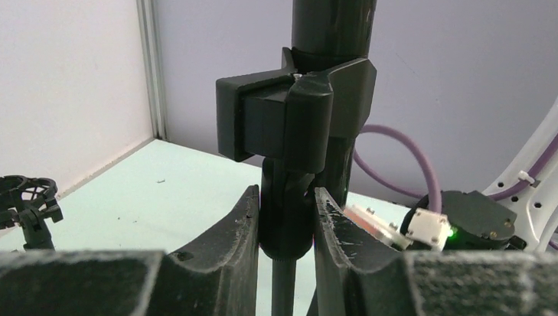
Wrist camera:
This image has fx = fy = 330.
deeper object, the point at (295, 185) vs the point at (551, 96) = The point at (551, 96).
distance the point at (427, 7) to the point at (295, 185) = 60.1 centimeters.
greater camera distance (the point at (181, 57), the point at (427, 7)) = The point at (181, 57).
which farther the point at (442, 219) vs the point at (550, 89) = The point at (550, 89).
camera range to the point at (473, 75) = 60.7 centimeters.
